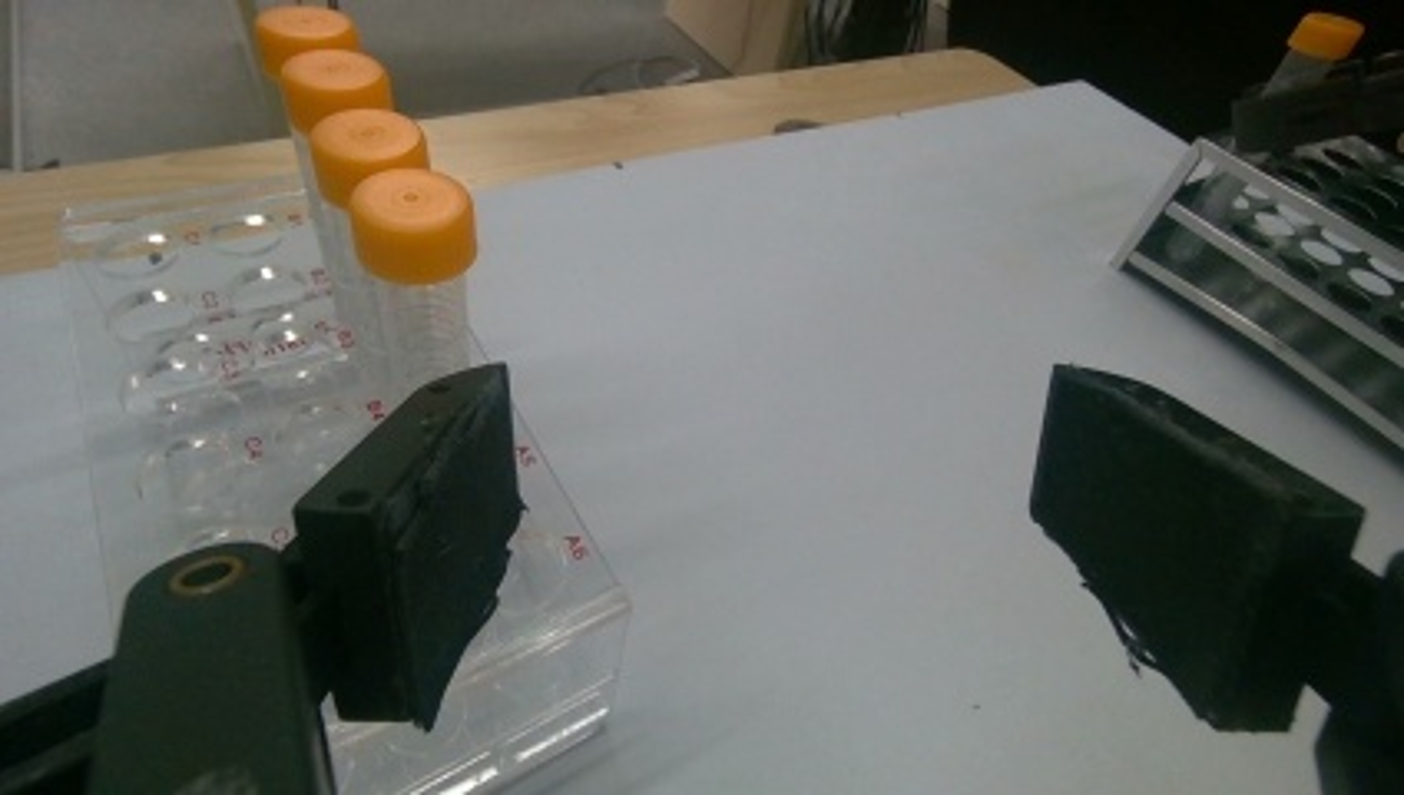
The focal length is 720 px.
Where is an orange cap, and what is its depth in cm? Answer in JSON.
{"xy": [412, 207], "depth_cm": 12.3}
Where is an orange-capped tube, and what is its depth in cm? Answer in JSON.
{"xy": [329, 34], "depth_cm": 15.8}
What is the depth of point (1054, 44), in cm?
118.4
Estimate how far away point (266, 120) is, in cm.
151.5
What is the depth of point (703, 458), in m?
0.249
